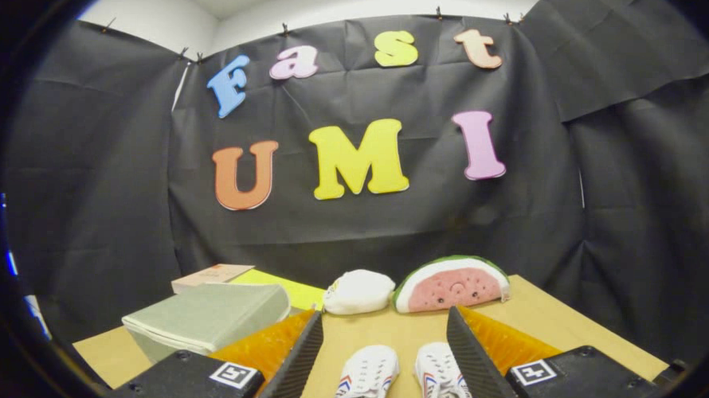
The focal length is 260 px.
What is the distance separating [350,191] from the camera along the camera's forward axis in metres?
0.91

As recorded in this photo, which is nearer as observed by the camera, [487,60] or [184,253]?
[487,60]

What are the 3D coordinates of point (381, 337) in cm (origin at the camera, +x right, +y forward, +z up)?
(4.8, 45.7, -32.8)

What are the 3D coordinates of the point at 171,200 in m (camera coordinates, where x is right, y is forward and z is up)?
(-0.878, 0.988, -0.003)

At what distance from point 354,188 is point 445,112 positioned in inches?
18.50

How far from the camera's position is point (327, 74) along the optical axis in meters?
0.96

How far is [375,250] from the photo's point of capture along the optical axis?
34.14 inches

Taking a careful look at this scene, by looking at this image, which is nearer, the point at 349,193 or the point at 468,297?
the point at 468,297

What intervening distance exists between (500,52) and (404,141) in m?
0.68

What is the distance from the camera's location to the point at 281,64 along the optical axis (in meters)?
1.00

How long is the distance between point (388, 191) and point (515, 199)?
1.526 ft

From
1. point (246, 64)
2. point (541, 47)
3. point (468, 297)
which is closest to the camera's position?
point (468, 297)

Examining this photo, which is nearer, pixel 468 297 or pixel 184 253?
pixel 468 297

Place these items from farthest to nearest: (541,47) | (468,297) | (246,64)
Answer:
1. (246,64)
2. (541,47)
3. (468,297)

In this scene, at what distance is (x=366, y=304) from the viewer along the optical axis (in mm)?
577

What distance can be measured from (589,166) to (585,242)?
1.080 ft

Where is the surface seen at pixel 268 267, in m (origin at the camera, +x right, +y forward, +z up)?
(-0.341, 0.923, -0.300)

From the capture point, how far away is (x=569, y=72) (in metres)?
0.59

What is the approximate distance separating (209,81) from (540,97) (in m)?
1.56

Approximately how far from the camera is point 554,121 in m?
0.72

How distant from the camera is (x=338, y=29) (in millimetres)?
961

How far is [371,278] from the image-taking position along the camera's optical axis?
0.61 metres

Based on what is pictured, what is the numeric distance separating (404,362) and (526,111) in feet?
3.35
